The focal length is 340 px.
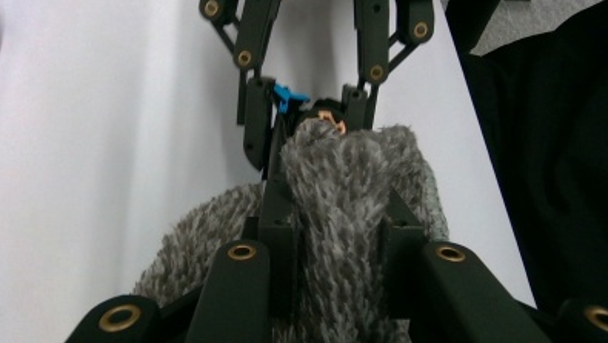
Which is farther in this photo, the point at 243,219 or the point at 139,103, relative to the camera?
the point at 139,103

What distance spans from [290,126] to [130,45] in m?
0.15

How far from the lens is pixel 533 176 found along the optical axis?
0.27m

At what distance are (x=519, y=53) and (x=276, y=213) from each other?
15.82 inches

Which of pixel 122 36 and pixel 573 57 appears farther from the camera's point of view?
pixel 573 57

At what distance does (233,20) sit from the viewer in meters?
0.14

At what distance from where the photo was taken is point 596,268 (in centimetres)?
23.3

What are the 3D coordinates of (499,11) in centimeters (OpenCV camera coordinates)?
(65.0, -53.3, 112.9)

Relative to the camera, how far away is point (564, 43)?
0.33 m

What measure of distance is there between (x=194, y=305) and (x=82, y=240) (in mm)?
137

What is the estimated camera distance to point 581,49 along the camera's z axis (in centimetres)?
31.4

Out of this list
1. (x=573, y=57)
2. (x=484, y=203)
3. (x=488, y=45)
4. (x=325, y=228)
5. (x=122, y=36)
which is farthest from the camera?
(x=488, y=45)

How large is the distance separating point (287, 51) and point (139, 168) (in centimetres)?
11.8

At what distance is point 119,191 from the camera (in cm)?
18.0

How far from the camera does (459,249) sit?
0.235 feet

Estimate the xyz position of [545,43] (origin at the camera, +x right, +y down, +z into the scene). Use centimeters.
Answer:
(24.6, -13.0, 34.6)

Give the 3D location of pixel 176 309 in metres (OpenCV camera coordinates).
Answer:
(-0.026, 0.028, 0.066)

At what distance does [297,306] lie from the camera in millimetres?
78

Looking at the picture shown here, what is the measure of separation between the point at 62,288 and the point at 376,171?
0.17m

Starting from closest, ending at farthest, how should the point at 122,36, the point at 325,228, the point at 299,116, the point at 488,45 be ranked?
the point at 325,228
the point at 299,116
the point at 122,36
the point at 488,45

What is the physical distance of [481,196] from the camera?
0.646 feet

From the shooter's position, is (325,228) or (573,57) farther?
(573,57)

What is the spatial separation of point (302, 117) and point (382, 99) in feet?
0.35
